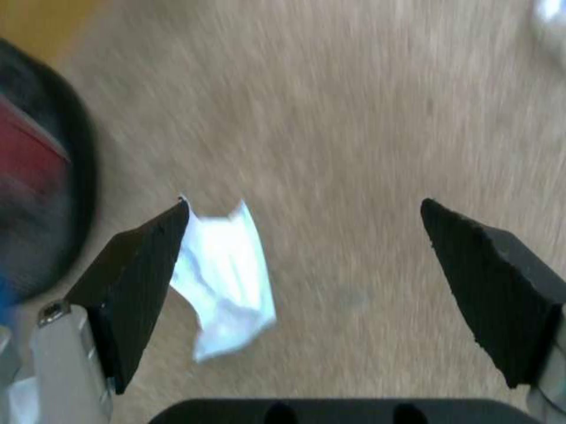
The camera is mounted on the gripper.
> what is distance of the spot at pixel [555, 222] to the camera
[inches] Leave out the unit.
10.3
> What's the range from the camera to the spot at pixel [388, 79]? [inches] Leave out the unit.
12.8
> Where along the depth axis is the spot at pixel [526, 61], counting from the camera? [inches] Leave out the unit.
11.5
